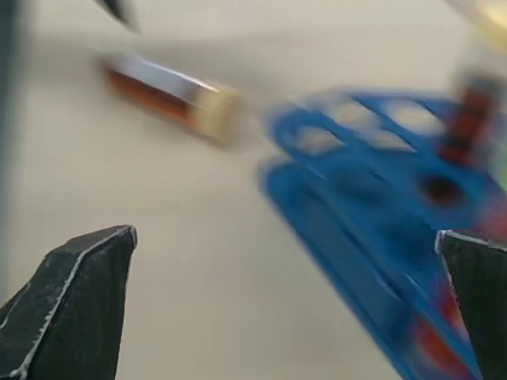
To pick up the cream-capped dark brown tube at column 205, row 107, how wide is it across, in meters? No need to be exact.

0.03 m

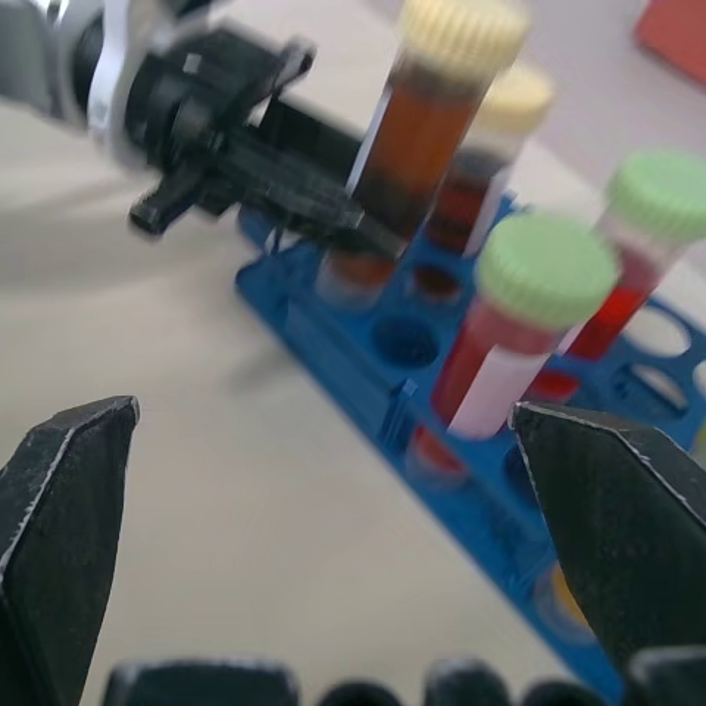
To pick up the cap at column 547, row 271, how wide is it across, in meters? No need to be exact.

0.03 m

